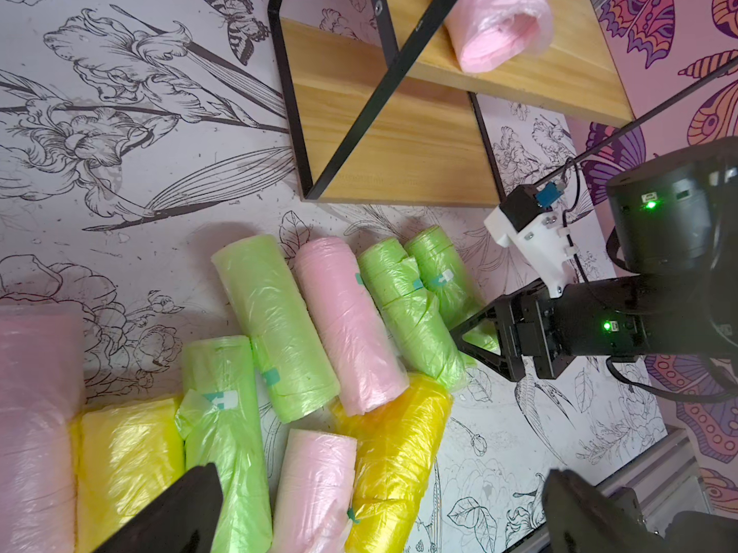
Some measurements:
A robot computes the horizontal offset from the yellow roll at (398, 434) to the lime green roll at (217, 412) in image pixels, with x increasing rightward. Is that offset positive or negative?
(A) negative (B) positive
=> A
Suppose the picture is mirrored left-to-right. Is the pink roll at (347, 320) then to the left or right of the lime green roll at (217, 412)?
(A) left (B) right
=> A
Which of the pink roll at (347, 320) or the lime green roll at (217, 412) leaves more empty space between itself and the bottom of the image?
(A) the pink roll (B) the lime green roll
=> A
